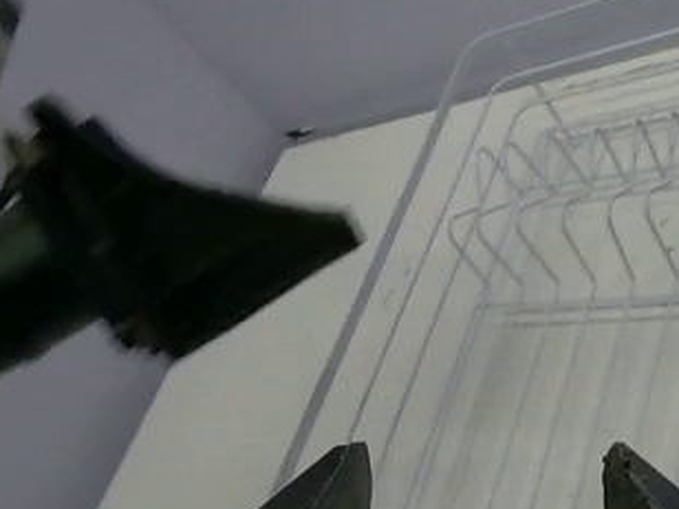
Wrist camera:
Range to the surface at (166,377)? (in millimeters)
948 mm

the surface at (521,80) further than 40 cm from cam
Yep

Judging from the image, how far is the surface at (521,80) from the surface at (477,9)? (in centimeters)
7.6 cm

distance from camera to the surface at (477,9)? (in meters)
0.812 m

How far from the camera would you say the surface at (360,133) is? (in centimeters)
97.3 cm

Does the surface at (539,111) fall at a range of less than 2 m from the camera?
Yep

